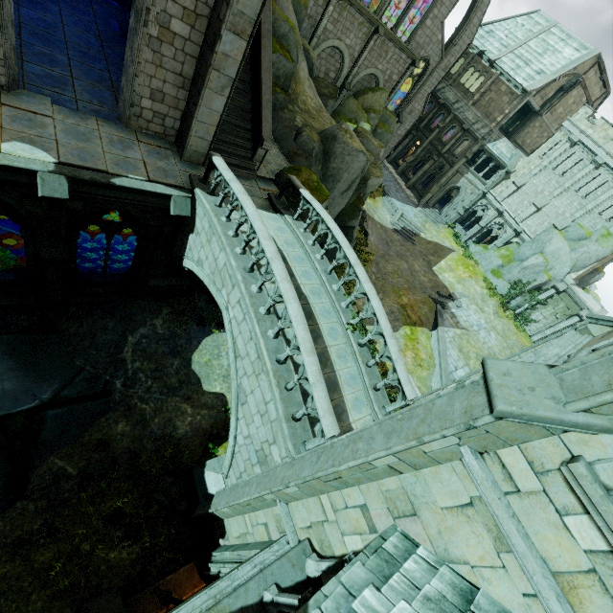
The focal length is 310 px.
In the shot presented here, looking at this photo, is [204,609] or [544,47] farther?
[544,47]

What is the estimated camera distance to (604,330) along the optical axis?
7.93 m

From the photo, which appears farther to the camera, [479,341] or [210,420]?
[479,341]

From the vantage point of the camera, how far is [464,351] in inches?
971

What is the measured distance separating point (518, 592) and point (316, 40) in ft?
103

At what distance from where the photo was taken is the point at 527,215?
1356 inches

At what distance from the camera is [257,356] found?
7887 mm

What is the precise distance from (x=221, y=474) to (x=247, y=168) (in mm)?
11272

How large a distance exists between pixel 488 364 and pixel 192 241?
9.96 m

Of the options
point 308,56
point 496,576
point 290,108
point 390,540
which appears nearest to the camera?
point 496,576

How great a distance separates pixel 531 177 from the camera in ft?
113

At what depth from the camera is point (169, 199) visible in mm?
9844

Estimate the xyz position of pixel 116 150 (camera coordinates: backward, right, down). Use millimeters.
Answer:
(-9352, -5801, -4749)

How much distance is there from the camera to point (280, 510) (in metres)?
6.66

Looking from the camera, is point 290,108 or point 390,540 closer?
point 390,540

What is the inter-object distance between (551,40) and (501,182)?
14.5m

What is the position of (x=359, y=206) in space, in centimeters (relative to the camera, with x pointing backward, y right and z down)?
(-2062, 358, -674)

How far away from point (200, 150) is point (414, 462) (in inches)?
445

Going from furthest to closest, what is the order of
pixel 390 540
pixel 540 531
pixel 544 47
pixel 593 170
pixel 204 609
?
pixel 544 47 > pixel 593 170 > pixel 204 609 > pixel 390 540 > pixel 540 531

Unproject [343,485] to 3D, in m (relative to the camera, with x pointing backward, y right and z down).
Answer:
(-5.31, 0.64, 3.09)

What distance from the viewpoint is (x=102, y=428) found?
1069cm

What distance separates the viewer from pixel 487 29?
3581 cm

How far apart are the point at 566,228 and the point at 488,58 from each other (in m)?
20.7
